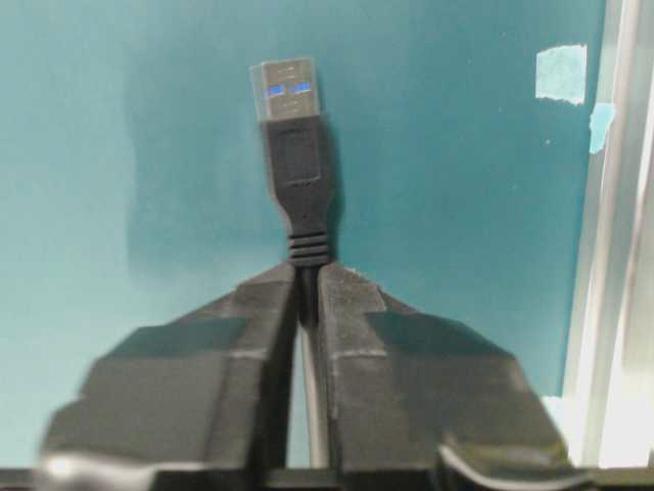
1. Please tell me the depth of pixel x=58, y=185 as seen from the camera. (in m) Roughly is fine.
0.16 meters
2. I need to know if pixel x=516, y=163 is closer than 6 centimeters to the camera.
no
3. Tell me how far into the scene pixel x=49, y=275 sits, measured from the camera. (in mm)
163 millimeters
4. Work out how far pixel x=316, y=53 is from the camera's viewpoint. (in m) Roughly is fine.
0.14 meters
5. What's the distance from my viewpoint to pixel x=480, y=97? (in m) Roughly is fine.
0.15 meters
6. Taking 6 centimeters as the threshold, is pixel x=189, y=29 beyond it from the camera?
yes
